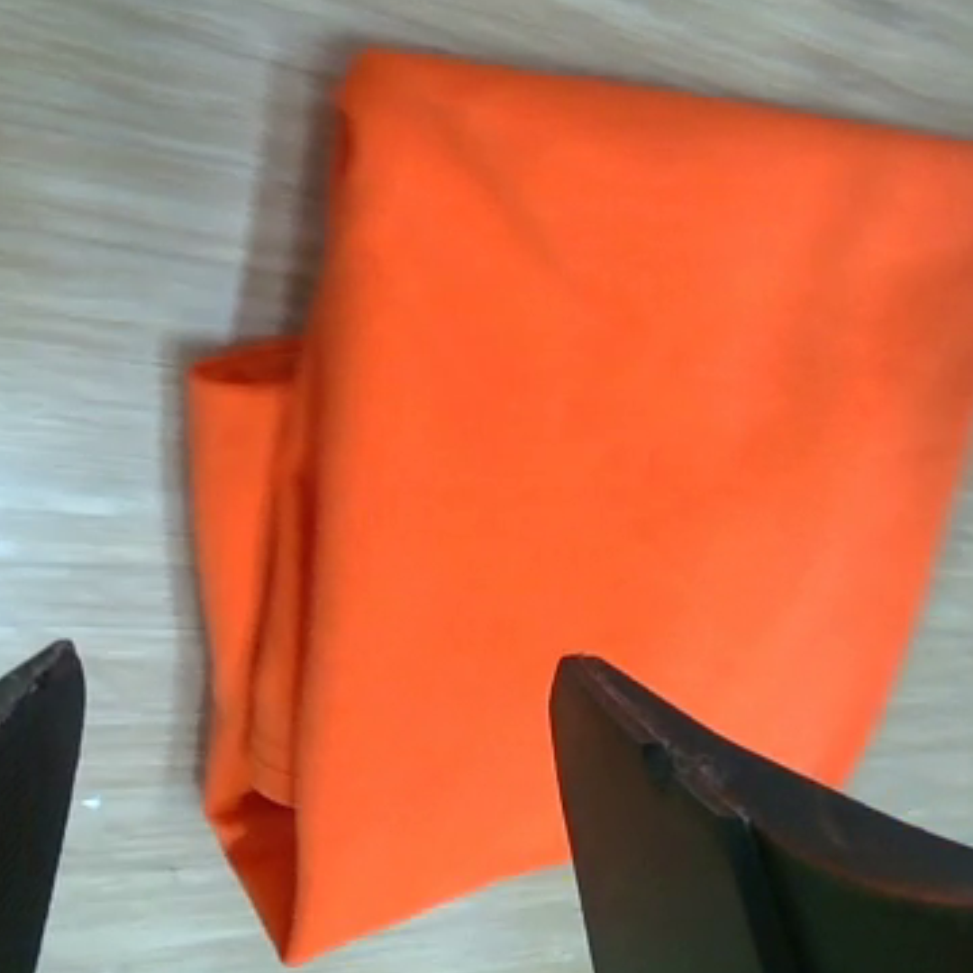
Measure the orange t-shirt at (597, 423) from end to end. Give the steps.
Actual span ≈ 21.5 cm
Edges: (522, 874), (654, 90)
Apparent span = √((654 - 522)² + (874 - 90)²) = 795 px
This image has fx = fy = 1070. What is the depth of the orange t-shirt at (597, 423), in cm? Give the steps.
Depth = focal length × actual span / apparent span = 1070 × 21.5 / 795 = 28.9 cm
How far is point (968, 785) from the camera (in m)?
0.447
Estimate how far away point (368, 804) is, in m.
0.279
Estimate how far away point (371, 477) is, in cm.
23.7
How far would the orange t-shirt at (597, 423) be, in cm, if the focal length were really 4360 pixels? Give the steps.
Depth = focal length × actual span / apparent span = 4360 × 21.5 / 795 = 117.9 cm
